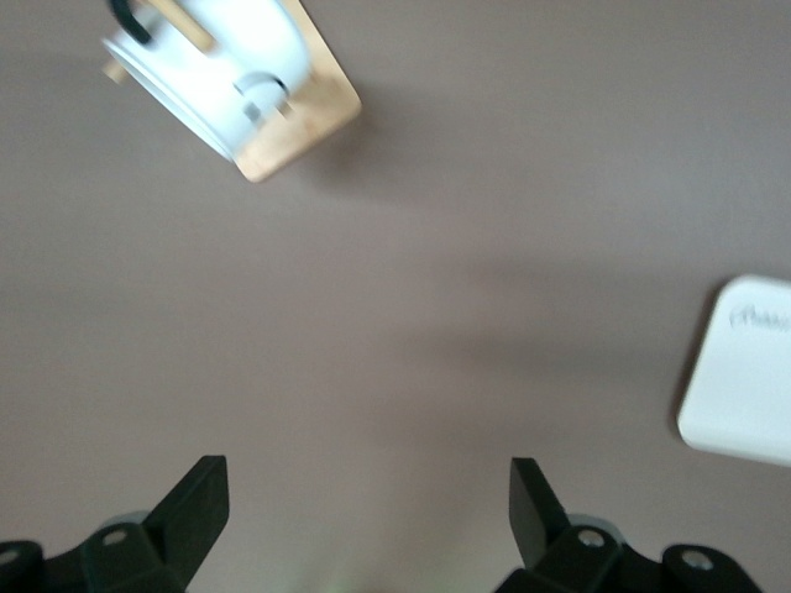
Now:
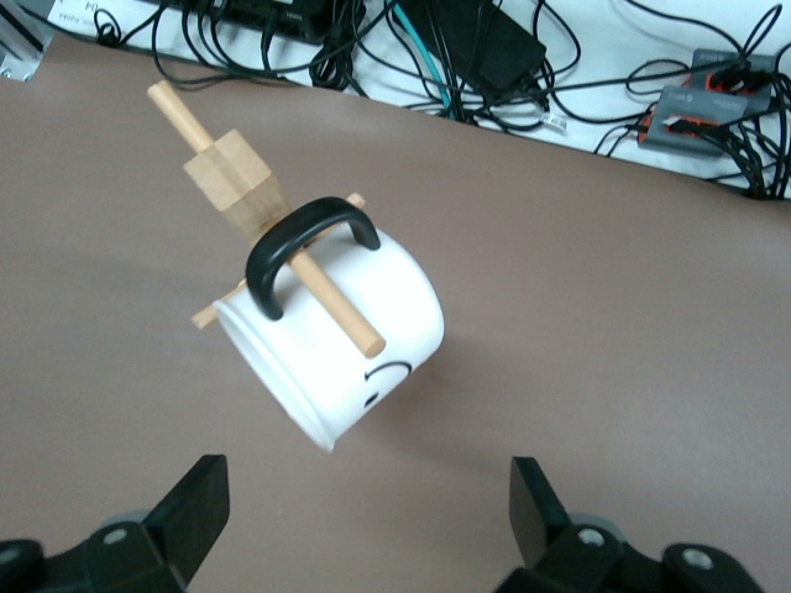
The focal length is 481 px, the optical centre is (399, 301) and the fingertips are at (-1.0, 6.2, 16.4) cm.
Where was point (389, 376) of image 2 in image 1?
[264, 92]
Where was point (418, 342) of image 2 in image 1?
[280, 58]
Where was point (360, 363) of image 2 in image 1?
[209, 67]
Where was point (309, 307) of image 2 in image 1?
[171, 31]
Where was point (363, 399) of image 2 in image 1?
[240, 109]
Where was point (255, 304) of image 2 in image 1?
[130, 36]
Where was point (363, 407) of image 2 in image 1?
[250, 120]
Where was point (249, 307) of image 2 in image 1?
[129, 41]
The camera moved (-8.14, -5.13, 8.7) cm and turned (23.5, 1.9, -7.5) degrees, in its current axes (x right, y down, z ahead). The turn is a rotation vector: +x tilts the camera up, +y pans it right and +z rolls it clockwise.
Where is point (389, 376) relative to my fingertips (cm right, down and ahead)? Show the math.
Same point in image 1: (264, 92)
Lens distortion: small
Corrected for the turn = (264, 92) rotated by (-23.5, -1.9, 7.5) degrees = (273, 285)
Shift in x = 273 - 389 = -116 px
Pixels from centre = 273 - 399 = -126 px
Depth = (focal length × move right - pixels from centre × move ahead) / shift = (481 × (-8.14) - (-126) × 8.7) / (-116) = (-3915.34 - (-1096.2)) / (-116) = -2819.14 / (-116) = 24.3 cm
Right of the camera = (x - centre x) × depth / focal length = (389 - 399) × 24.3 / 481 = -0.5 cm
Down from the camera = (y - centre y) × depth / focal length = (376 - 301) × 24.3 / 481 = 3.8 cm
Offset = (right, down, depth) - fingertips = (-0.5, 3.8, 24.3) - (-1.0, 6.2, 16.4) = (0.5, -2.4, 7.9) cm
Between the fingers? no
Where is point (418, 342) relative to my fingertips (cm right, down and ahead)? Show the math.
Same point in image 1: (280, 58)
Lens distortion: small
Corrected for the turn = (280, 58) rotated by (-23.5, -1.9, 7.5) degrees = (294, 259)
Shift in x = 294 - 418 = -124 px
Pixels from centre = 294 - 399 = -105 px
Depth = (focal length × move right - pixels from centre × move ahead) / shift = (481 × (-8.14) - (-105) × 8.7) / (-124) = (-3915.34 - (-913.5)) / (-124) = -3001.84 / (-124) = 24.2 cm
Right of the camera = (x - centre x) × depth / focal length = (418 - 399) × 24.2 / 481 = 1.0 cm
Down from the camera = (y - centre y) × depth / focal length = (342 - 301) × 24.2 / 481 = 2.1 cm
Offset = (right, down, depth) - fingertips = (1.0, 2.1, 24.2) - (-1.0, 6.2, 16.4) = (2.0, -4.1, 7.8) cm
Between the fingers? no
